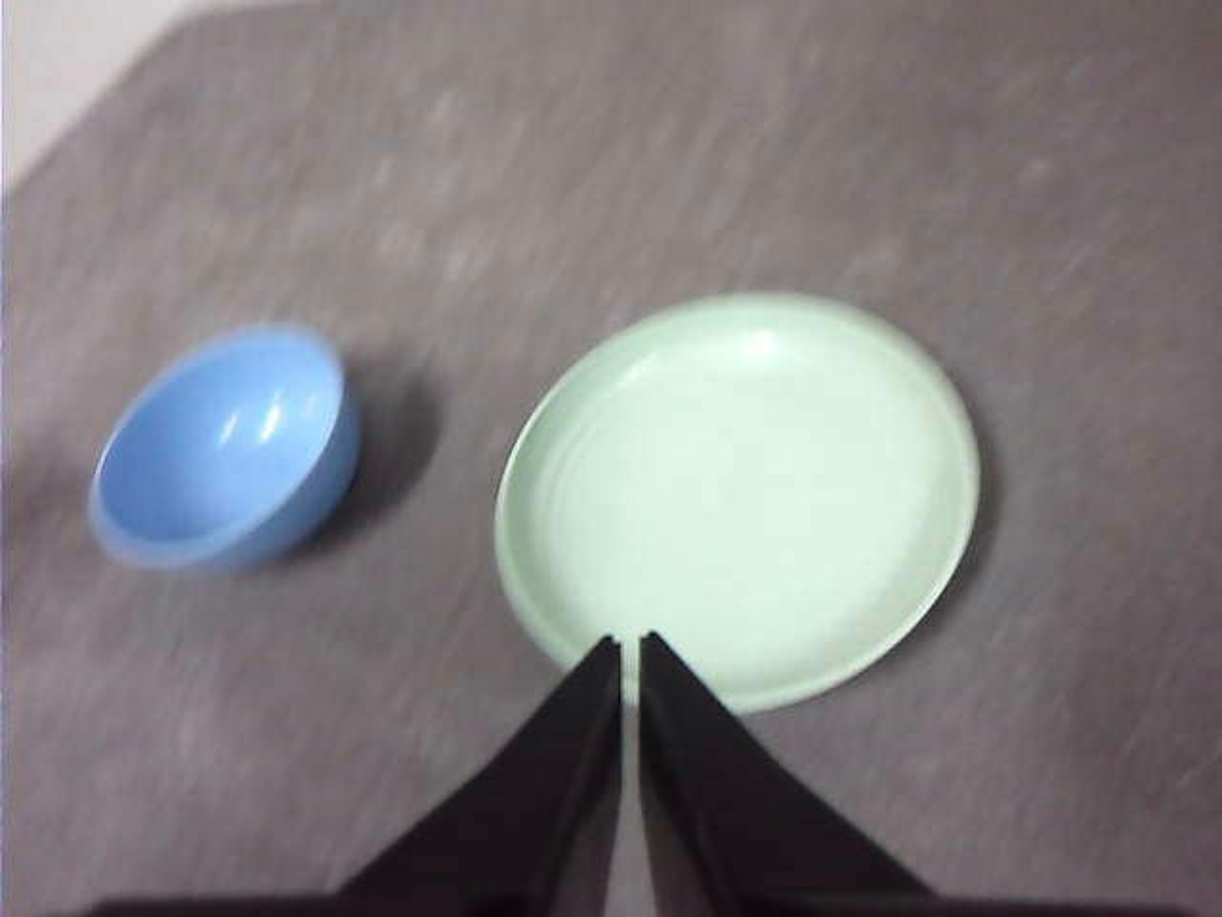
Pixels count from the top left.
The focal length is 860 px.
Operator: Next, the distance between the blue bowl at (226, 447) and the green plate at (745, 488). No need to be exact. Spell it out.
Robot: Twenty-nine centimetres.
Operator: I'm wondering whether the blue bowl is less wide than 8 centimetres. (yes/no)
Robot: No.
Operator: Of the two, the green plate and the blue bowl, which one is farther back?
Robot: The blue bowl.
